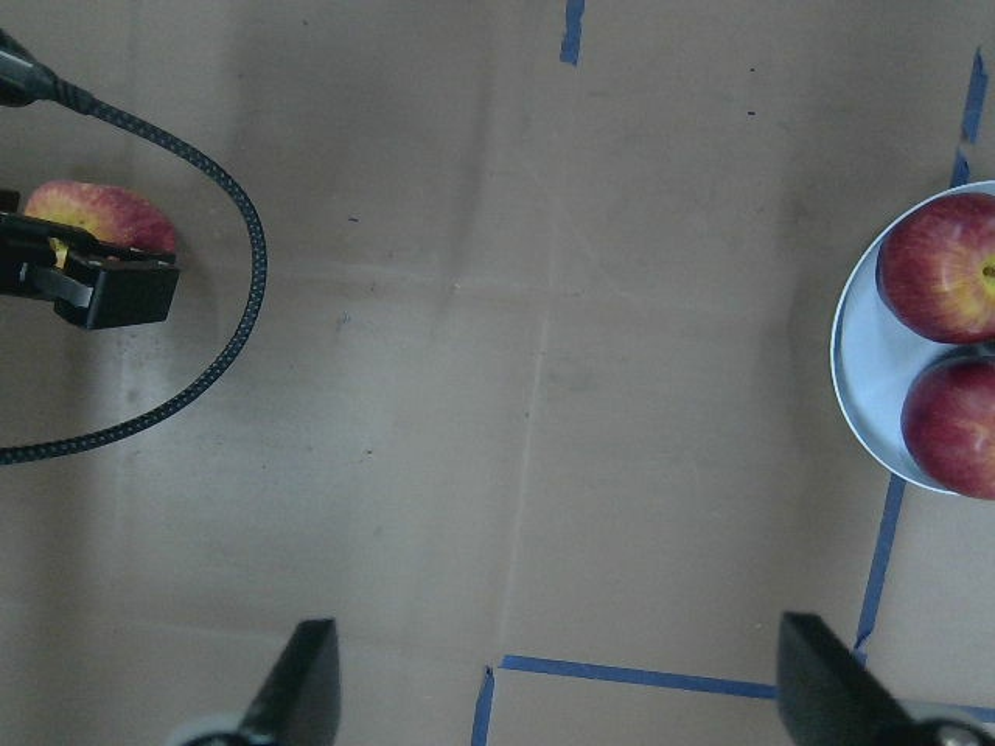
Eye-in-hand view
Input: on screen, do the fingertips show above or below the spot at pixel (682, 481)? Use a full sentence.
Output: The fingertips appear below the spot at pixel (682, 481) in the picture.
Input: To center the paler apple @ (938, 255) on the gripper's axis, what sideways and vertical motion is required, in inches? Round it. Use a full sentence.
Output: Centering the claw on the paler apple @ (938, 255) means moving it 8 in right and 4 in up.
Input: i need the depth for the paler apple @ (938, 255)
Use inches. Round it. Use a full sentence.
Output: The camera depth at the paler apple @ (938, 255) is 14 in.
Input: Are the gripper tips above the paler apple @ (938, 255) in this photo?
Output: No.
